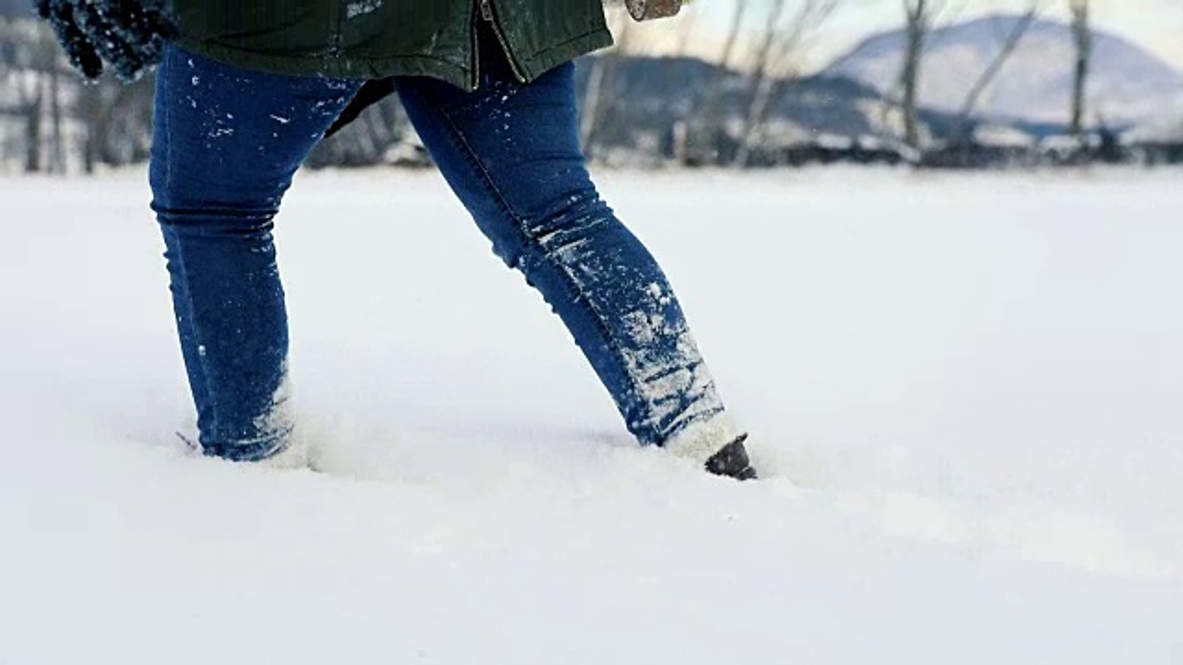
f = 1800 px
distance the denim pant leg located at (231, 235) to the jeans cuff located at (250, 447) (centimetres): 31.1
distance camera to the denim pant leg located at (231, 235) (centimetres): 260.7
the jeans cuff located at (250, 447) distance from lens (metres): 2.639
